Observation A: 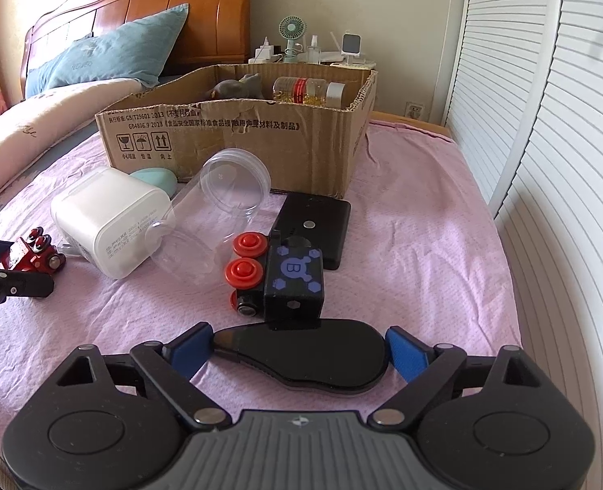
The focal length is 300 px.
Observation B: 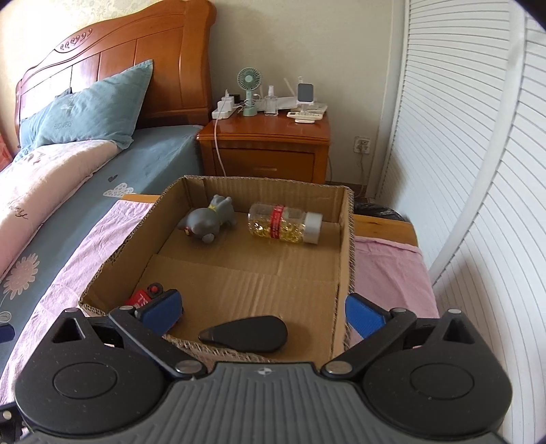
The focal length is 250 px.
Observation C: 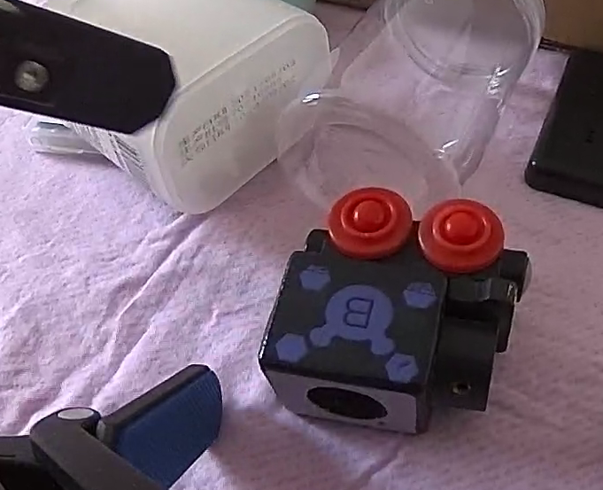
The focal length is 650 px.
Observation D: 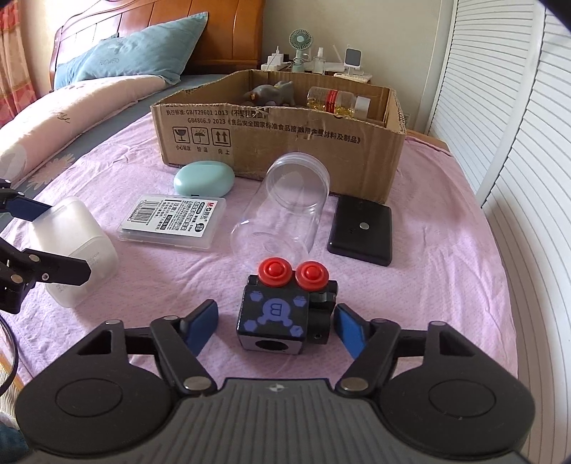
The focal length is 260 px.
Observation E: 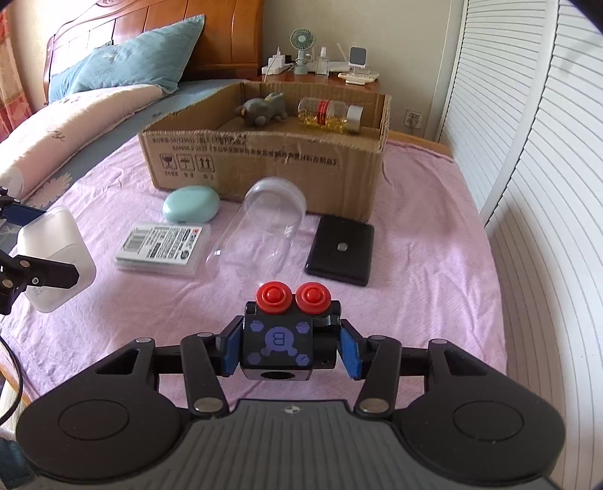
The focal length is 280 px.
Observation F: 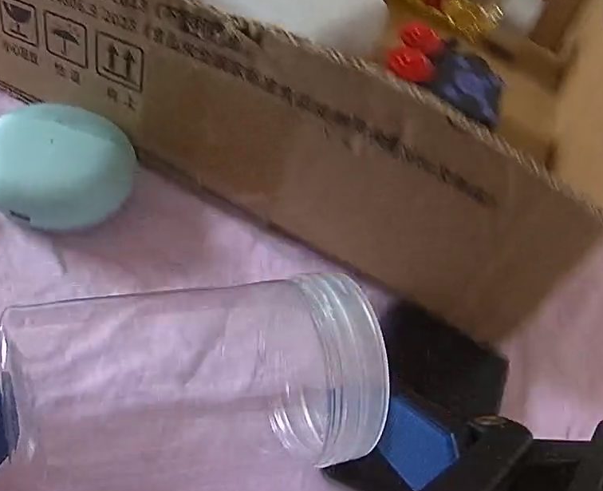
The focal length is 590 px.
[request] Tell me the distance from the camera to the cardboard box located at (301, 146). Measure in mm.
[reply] 182 millimeters
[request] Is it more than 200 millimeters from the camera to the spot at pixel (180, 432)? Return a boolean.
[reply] false
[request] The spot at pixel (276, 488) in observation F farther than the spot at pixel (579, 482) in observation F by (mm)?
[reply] 91 millimeters
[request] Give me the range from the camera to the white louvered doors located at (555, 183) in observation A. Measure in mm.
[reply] 342 millimeters
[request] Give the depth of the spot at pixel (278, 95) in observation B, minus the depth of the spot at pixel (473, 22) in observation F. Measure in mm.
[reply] 750 millimeters
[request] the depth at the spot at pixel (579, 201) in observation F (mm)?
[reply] 151 millimeters
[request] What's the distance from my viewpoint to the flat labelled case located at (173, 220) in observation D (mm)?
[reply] 206 millimeters
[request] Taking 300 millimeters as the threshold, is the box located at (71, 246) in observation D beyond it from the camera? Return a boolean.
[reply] false
